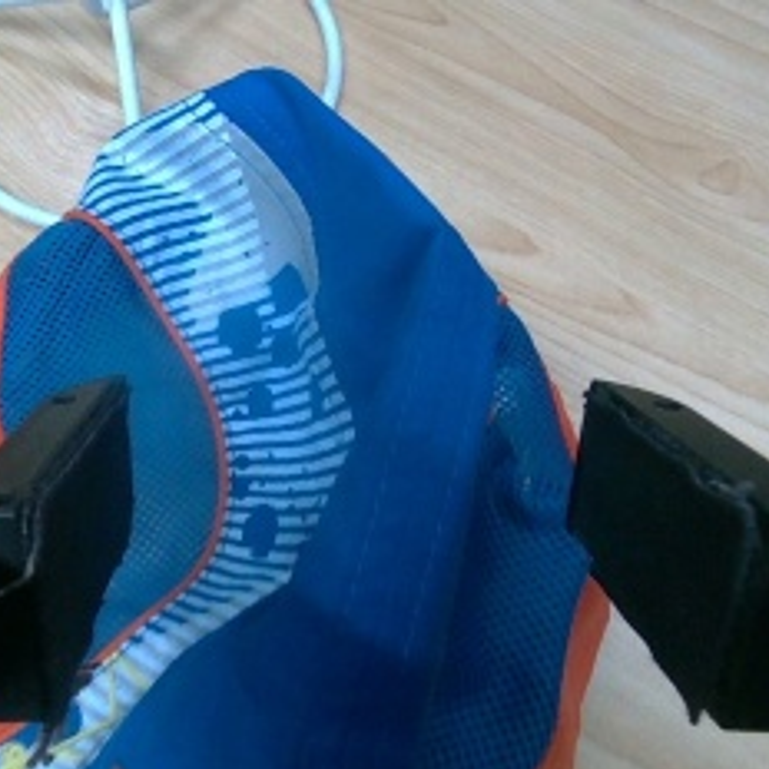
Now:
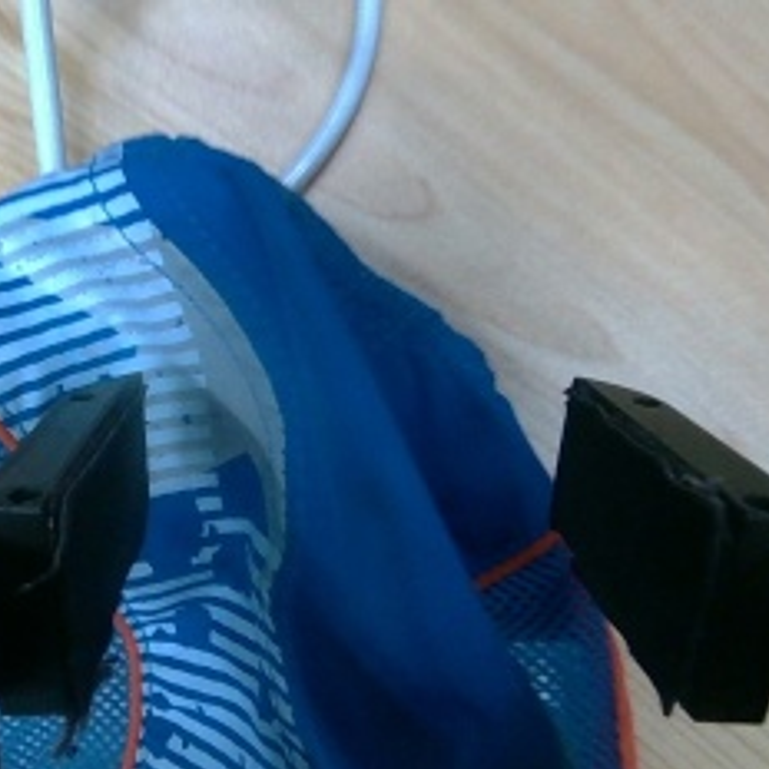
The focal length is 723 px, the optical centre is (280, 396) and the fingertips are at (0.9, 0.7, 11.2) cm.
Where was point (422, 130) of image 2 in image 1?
[379, 123]
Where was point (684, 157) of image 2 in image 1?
[560, 125]
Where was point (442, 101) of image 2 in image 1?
[390, 106]
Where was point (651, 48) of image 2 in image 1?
[525, 65]
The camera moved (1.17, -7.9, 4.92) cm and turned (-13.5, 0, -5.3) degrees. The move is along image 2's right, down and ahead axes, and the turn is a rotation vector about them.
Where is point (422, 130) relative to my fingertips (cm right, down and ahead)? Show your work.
In image 1: (379, 123)
Lens distortion: small
Without the rotation = (379, 123) rotated by (13.5, 0, 5.3) degrees = (428, -82)
Shift in y = -82 - 130 = -212 px
Pixels from centre = -82 - 396 = -478 px
Depth = (focal length * move down - pixels from centre * move ahead) / shift = (723 * (-7.9) - (-478) * 4.92) / (-212) = (-5711.7 - (-2351.76)) / (-212) = -3359.94 / (-212) = 15.8 cm
Right of the camera = (x - centre x) * depth / focal length = (422 - 280) * 15.8 / 723 = 3.1 cm
Down from the camera = (y - centre y) * depth / focal length = (130 - 396) * 15.8 / 723 = -5.8 cm
Offset = (right, down, depth) - fingertips = (3.1, -5.8, 15.8) - (0.9, 0.7, 11.2) = (2.2, -6.5, 4.6) cm
Between the fingers? no
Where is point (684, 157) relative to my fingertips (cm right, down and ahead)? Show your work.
In image 1: (560, 125)
Lens distortion: small
Without the rotation = (560, 125) rotated by (13.5, 0, 5.3) degrees = (630, -60)
Shift in y = -60 - 157 = -217 px
Pixels from centre = -60 - 396 = -456 px
Depth = (focal length * move down - pixels from centre * move ahead) / shift = (723 * (-7.9) - (-456) * 4.92) / (-217) = (-5711.7 - (-2243.52)) / (-217) = -3468.18 / (-217) = 16.0 cm
Right of the camera = (x - centre x) * depth / focal length = (684 - 280) * 16.0 / 723 = 8.9 cm
Down from the camera = (y - centre y) * depth / focal length = (157 - 396) * 16.0 / 723 = -5.3 cm
Offset = (right, down, depth) - fingertips = (8.9, -5.3, 16.0) - (0.9, 0.7, 11.2) = (8.0, -6.0, 4.8) cm
Between the fingers? no
